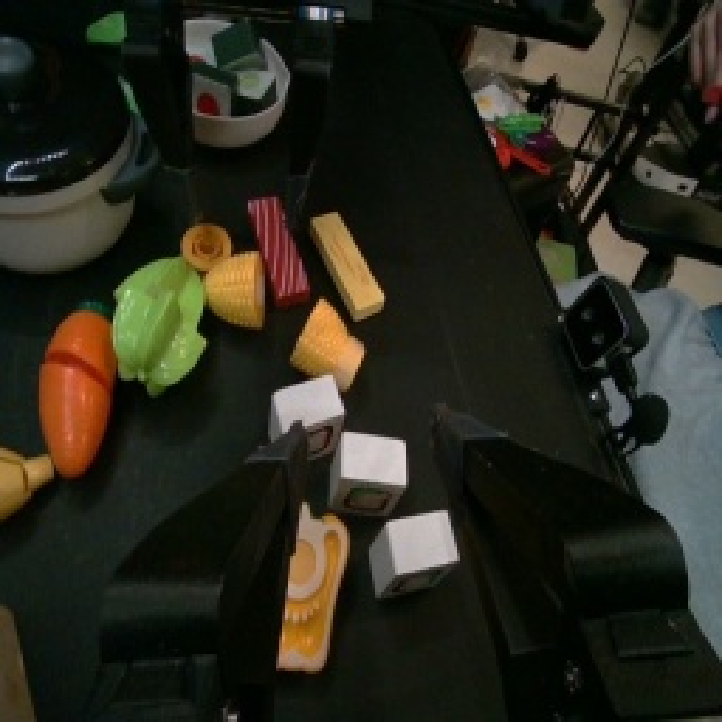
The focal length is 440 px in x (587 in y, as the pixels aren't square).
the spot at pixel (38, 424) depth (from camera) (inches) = 9.6
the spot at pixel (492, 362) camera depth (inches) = 13.6
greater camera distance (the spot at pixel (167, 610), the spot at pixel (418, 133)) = spot at pixel (418, 133)
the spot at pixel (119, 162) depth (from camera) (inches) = 10.6
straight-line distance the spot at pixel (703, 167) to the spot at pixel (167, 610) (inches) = 112.0
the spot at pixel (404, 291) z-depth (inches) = 13.9
